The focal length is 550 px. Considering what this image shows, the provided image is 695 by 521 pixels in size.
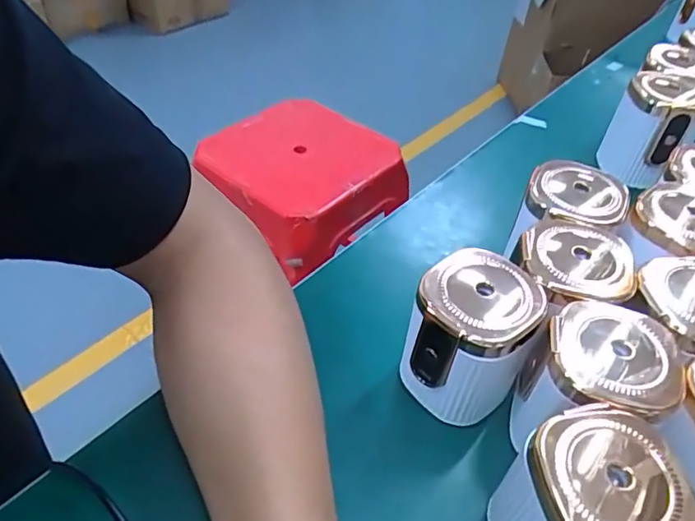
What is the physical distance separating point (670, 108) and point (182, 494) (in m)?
0.406

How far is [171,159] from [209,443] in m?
0.140

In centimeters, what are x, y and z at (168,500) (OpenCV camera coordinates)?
(-8.2, 11.0, 25.0)

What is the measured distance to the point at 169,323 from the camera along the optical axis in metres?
0.265

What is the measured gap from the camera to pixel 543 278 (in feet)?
0.883

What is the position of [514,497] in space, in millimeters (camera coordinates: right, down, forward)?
(72, 102, 235)

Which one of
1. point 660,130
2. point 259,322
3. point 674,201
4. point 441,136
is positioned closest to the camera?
point 259,322

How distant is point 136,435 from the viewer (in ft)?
0.901

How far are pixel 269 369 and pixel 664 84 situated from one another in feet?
1.313

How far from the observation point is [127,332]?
46.13 inches

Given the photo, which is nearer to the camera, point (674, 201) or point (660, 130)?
point (674, 201)

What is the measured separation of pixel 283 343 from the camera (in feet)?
0.826

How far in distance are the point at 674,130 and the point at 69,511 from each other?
0.455 m

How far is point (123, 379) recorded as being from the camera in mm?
1168

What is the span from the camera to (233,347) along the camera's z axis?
0.245 meters

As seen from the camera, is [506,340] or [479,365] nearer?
[506,340]

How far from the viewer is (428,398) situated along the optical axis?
287 millimetres

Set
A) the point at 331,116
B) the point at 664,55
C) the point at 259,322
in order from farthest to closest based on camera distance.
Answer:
the point at 331,116 > the point at 664,55 > the point at 259,322

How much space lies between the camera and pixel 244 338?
248 millimetres

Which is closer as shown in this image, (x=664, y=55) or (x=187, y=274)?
(x=187, y=274)

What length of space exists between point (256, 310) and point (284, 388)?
4.3 cm

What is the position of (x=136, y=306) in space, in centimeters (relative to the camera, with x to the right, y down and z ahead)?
(-45.4, 9.8, 117.2)

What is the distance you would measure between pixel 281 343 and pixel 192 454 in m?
0.062
